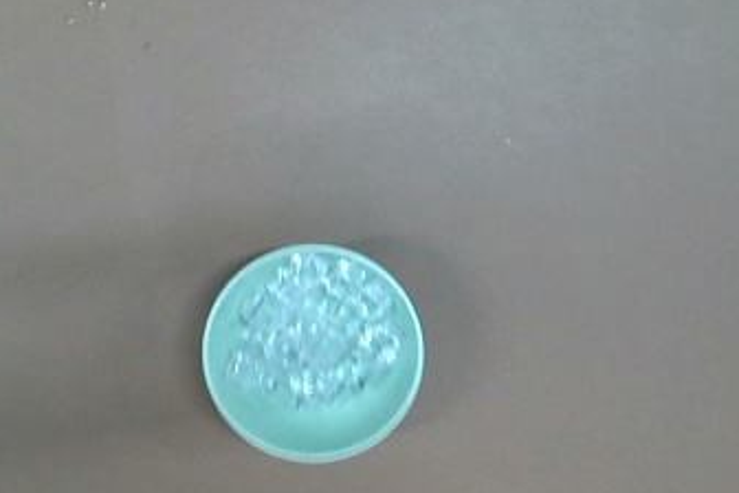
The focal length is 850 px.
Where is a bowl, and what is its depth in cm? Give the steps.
Position in the image: (236, 399)
Endpoints: (201, 354), (423, 354)
Size in pixels = 423 - 201 = 222 px
Physical size ≈ 13.5 cm
Distance = focal length × physical size / size in pixels = 850 × 13.5 / 222 = 51.7 cm
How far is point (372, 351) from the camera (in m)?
0.541
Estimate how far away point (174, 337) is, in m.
0.565
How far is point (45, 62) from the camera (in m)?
0.531
